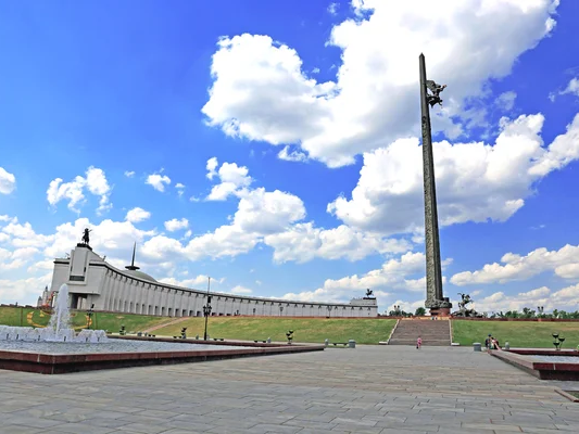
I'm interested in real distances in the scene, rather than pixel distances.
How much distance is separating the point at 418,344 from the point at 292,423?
32.5 metres

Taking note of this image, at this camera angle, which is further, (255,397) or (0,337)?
(0,337)

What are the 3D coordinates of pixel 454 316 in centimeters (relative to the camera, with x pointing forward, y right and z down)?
(5865, 2255, 1359)

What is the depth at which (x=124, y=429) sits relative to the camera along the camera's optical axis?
5.94 metres

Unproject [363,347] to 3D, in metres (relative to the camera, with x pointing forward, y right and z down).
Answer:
(37.39, 6.42, 11.36)

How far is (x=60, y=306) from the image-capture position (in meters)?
54.6

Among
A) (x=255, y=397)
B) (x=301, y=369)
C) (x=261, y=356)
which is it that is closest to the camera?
(x=255, y=397)

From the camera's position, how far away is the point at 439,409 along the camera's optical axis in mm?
8302

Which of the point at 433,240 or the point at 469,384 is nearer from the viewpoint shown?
the point at 469,384

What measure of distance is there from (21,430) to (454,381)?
39.0ft

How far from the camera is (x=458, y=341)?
4436cm

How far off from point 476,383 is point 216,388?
8.02 meters

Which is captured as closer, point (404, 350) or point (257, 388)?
point (257, 388)

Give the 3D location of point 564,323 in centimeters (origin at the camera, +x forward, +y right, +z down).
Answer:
(4934, 3169, 1236)

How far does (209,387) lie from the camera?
1027 cm

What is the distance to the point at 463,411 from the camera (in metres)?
8.15

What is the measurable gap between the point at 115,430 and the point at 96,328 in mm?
61010

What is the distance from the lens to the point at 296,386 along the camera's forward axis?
11059 mm

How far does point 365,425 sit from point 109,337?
131 ft

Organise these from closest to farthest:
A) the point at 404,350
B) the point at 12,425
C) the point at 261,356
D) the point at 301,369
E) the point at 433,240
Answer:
the point at 12,425 → the point at 301,369 → the point at 261,356 → the point at 404,350 → the point at 433,240

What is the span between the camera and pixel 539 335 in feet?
145

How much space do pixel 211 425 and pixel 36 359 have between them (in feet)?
23.0

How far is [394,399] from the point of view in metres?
9.41
